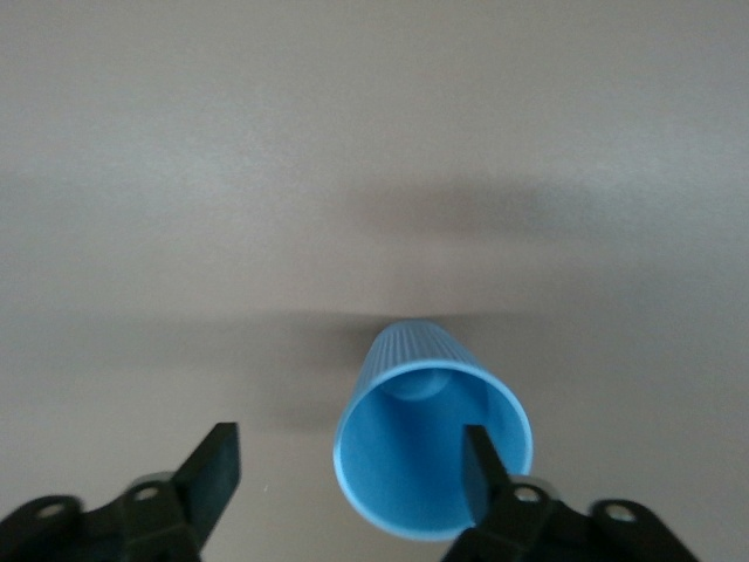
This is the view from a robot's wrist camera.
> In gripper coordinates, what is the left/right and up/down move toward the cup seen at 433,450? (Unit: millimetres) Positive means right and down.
39, 28
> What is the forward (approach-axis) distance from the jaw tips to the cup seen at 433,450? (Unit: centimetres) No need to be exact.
7
